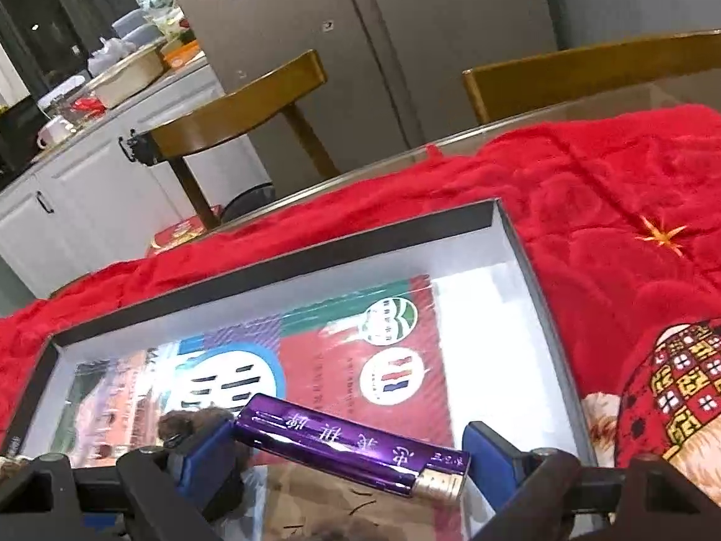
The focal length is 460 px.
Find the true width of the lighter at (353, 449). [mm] A gripper closing on the lighter at (353, 449) needs an opening of about 17mm.
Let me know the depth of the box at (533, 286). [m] Along the camera's viewing axis, the box at (533, 286) is 0.174m out.
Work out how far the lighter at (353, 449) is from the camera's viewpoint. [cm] In this image, the depth of the lighter at (353, 449) is roughly 13.0cm.
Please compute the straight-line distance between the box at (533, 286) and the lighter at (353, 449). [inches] The direct distance between the box at (533, 286) and the lighter at (353, 449) works out to 3.9in.
